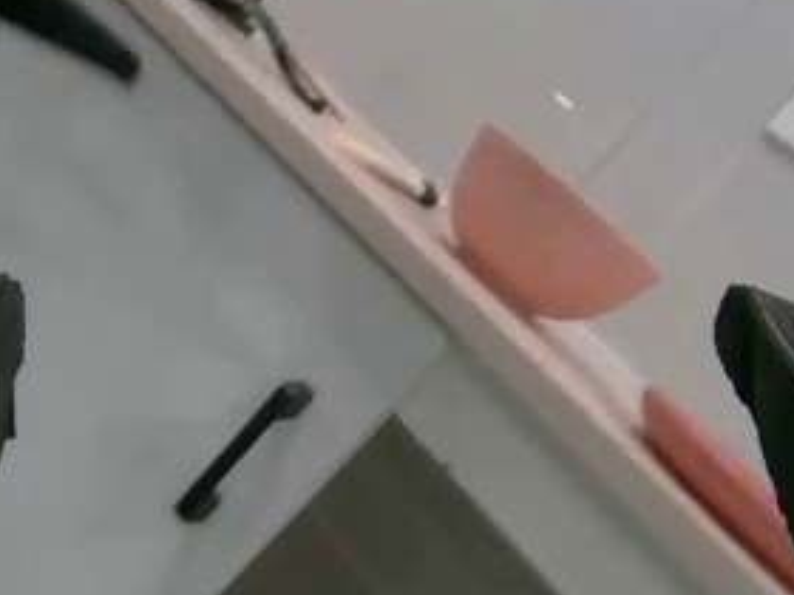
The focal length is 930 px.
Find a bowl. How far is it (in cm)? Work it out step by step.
Position in the image: (543, 247)
Opposite edges: (460, 173), (608, 310)
Span in the image = sqrt((608 - 460)**2 + (310 - 173)**2) = 202 px
Actual span ~ 11.8 cm
Distance from the camera = focal length * actual span / span in the image = 930 * 11.8 / 202 = 54.3 cm
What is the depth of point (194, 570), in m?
0.51
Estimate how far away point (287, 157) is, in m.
0.49
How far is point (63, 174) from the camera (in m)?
0.58
